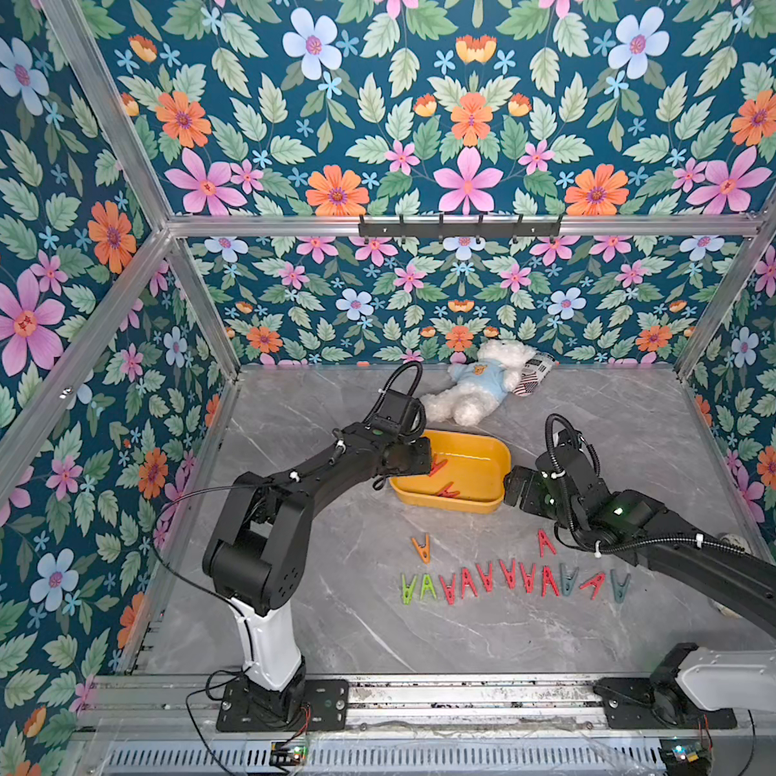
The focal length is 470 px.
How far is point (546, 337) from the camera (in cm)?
119.6
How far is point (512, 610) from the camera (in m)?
0.851
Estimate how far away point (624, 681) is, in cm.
76.7
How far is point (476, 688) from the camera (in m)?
0.779
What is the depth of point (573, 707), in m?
0.761
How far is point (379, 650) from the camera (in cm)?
81.0
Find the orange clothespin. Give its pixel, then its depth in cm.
(423, 548), 90.9 cm
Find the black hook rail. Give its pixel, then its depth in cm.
(403, 230), 94.1 cm
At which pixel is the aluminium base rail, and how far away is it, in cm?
(427, 703), 76.7 cm
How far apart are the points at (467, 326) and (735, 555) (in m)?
0.795
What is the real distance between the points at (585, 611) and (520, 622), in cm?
12.3
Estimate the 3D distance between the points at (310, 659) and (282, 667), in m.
0.201
